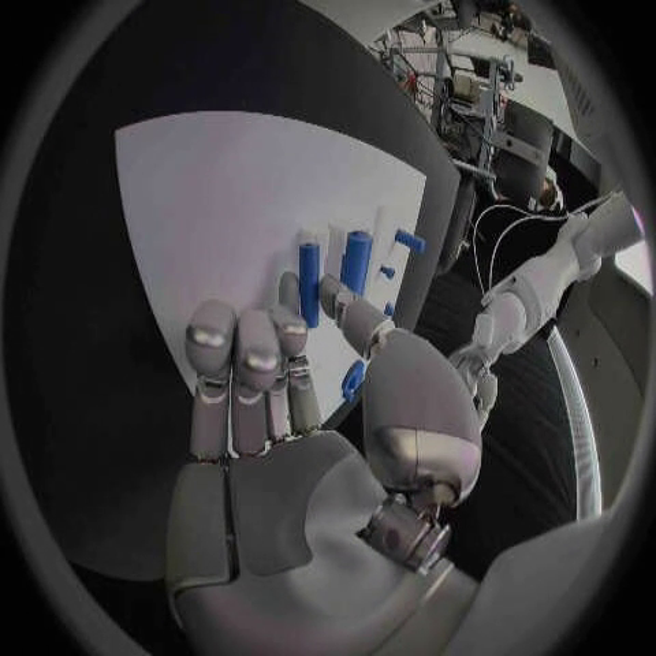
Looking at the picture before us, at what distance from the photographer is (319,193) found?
13.1cm

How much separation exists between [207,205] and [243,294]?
5.6cm

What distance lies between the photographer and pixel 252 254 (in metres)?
0.117

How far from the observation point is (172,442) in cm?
12.6

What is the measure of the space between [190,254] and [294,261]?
0.079 m

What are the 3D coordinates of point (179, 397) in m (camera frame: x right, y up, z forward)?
(-0.116, -0.045, 0.118)

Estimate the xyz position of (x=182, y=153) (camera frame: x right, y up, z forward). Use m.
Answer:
(-0.071, 0.070, 0.060)

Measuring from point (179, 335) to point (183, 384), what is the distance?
0.127 feet

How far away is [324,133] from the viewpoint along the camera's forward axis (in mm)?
108

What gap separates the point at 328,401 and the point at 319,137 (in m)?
0.310

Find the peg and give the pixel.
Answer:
(310, 264)

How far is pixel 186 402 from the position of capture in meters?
0.124

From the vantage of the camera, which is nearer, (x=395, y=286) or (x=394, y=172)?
(x=394, y=172)

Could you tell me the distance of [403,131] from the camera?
0.166 meters

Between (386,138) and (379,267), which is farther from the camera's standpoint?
(379,267)

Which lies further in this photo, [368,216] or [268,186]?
[368,216]

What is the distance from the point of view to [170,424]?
11.9cm

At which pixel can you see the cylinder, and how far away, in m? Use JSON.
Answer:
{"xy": [356, 261], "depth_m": 0.158}

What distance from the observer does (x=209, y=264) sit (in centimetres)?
9.8
